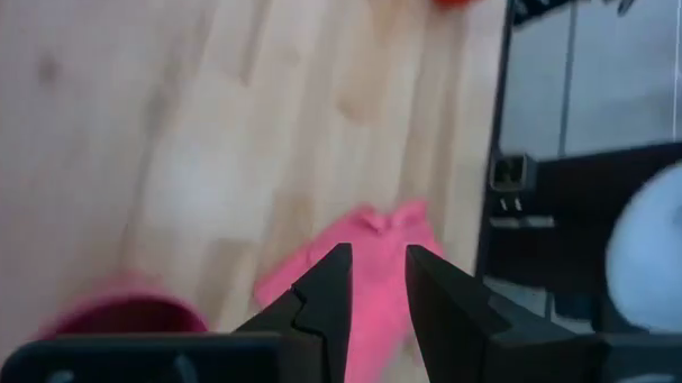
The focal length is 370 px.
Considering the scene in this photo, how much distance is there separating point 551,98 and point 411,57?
2054 millimetres

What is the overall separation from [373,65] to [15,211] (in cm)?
32.5

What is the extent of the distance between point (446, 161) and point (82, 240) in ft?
1.207

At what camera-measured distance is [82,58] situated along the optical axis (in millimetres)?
255

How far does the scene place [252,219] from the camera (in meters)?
0.309

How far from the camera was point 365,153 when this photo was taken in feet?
1.239

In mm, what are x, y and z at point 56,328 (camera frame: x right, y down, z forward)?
(-185, 89, 236)

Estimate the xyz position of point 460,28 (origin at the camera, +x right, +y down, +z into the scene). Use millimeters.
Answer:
(156, -213, 473)

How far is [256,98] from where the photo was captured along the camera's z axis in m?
0.319

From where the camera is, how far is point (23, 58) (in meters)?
0.238

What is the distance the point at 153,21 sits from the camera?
11.03 inches

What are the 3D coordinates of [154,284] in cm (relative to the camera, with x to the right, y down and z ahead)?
(-13.7, 6.9, 26.8)

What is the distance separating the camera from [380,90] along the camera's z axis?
1.292ft

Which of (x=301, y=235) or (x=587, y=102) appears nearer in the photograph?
(x=301, y=235)

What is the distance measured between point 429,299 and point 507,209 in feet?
1.375

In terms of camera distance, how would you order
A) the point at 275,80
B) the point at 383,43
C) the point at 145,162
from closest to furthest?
1. the point at 145,162
2. the point at 275,80
3. the point at 383,43

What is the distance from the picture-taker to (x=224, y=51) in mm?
307

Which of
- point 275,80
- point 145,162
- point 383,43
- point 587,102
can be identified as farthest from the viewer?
point 587,102

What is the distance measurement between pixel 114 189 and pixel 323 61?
21.5 centimetres

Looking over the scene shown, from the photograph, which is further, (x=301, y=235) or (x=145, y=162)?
(x=301, y=235)

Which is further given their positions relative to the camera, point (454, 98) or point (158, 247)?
point (454, 98)

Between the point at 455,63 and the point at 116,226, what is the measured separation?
0.413 m

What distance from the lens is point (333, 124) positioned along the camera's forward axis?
359mm
